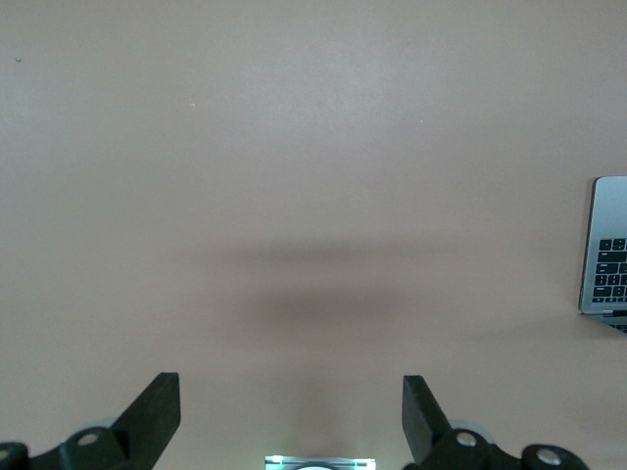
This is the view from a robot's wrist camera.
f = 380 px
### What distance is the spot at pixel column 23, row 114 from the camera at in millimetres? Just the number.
555

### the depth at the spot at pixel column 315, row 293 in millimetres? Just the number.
596

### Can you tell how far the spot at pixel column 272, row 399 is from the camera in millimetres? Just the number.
638

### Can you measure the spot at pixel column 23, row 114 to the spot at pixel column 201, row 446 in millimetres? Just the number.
607

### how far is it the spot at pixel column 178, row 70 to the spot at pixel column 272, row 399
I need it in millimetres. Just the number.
536

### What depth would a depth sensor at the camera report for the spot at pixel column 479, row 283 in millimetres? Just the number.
583

